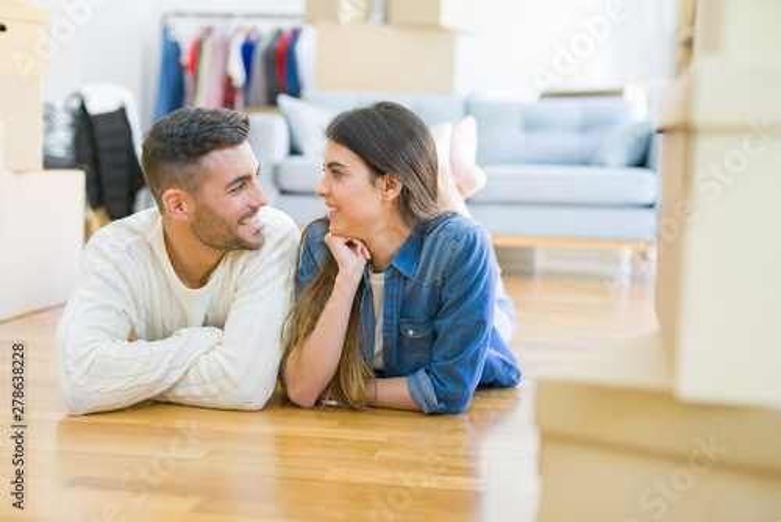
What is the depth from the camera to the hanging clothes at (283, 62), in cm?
573.0
